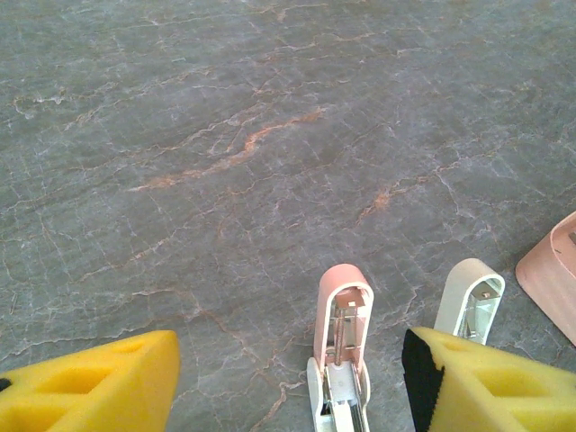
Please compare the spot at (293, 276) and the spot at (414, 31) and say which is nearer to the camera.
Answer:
The spot at (293, 276) is in front.
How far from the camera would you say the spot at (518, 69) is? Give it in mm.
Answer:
396 millimeters or so.
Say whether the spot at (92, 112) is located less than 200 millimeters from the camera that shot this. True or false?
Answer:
False
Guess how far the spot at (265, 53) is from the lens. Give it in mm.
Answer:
Depth: 356 millimeters.
